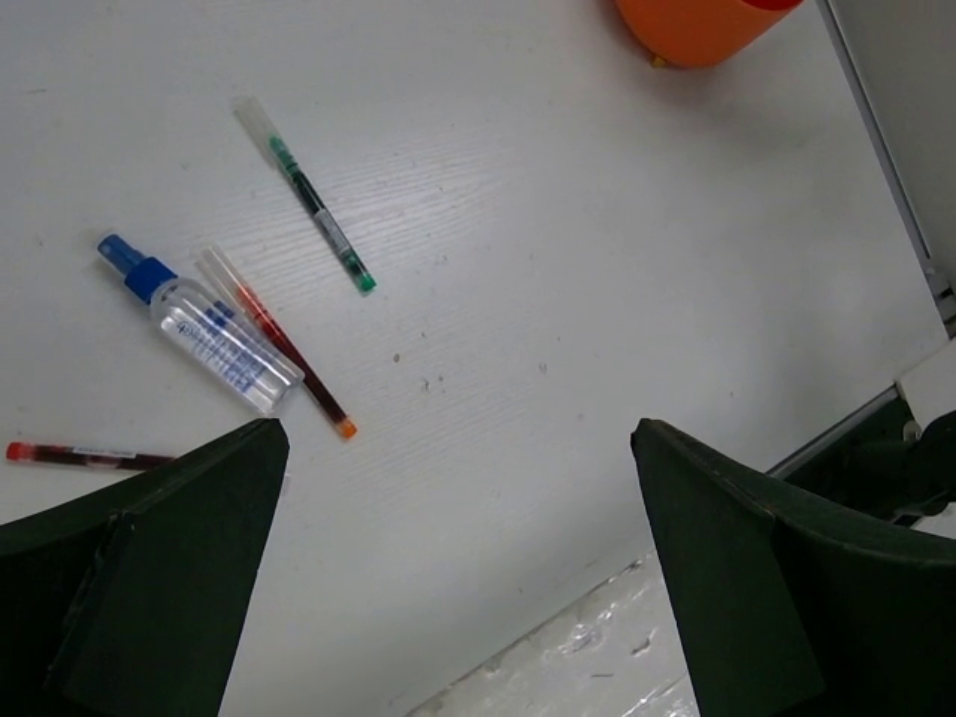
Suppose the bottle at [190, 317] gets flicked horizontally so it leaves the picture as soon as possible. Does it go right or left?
left
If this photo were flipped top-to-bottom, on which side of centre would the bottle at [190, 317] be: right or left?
left
